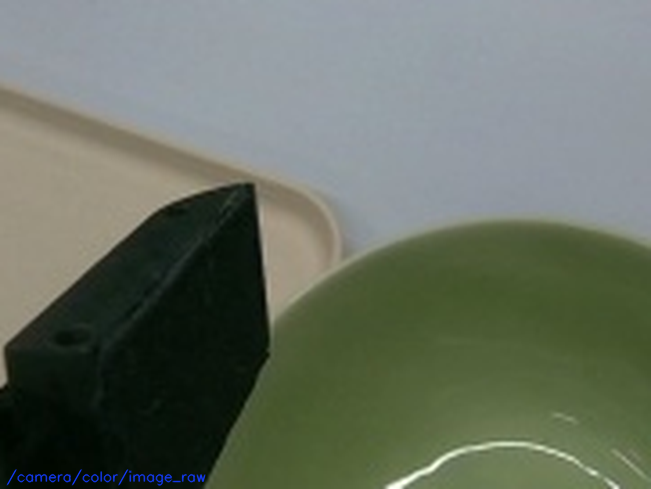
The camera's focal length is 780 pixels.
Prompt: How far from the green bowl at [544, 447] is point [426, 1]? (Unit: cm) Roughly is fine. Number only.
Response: 23

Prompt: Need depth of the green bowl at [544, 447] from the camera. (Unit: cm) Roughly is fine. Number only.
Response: 19

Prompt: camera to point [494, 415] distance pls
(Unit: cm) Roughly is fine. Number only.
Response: 19

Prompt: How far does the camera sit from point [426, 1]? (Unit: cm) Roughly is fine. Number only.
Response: 35

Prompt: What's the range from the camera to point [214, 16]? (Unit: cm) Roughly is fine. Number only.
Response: 36

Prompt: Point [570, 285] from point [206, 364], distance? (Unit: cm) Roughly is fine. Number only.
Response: 11

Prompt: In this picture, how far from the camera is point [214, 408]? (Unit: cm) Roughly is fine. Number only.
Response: 9

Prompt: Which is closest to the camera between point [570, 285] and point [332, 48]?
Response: point [570, 285]

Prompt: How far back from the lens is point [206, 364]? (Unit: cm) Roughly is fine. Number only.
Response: 8

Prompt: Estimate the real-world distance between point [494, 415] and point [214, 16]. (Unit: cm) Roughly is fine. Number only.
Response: 24

